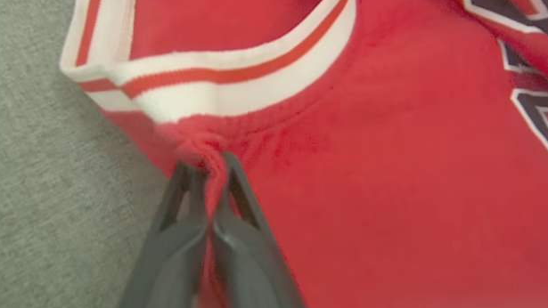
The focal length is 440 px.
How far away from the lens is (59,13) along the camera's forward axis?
5.52 inches

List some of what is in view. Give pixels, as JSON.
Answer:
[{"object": "collar", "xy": [236, 85]}]

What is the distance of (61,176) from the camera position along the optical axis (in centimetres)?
11.6

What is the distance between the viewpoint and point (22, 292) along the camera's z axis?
0.325 feet

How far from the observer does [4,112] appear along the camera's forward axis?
11.6 centimetres

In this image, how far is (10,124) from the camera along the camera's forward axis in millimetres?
116

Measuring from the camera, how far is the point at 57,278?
4.10 inches

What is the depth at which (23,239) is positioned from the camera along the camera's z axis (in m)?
0.10

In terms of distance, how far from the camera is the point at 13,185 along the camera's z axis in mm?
109
